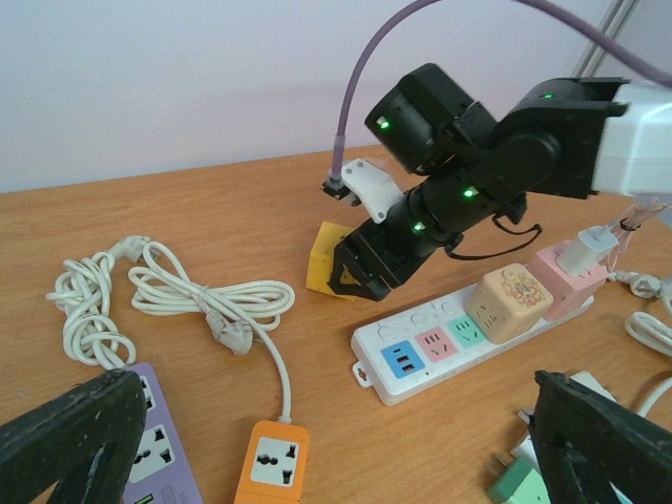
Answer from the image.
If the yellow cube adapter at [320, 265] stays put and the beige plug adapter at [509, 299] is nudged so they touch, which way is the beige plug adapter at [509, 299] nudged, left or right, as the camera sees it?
Left.
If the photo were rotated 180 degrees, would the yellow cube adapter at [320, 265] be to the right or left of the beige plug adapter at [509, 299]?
Right.
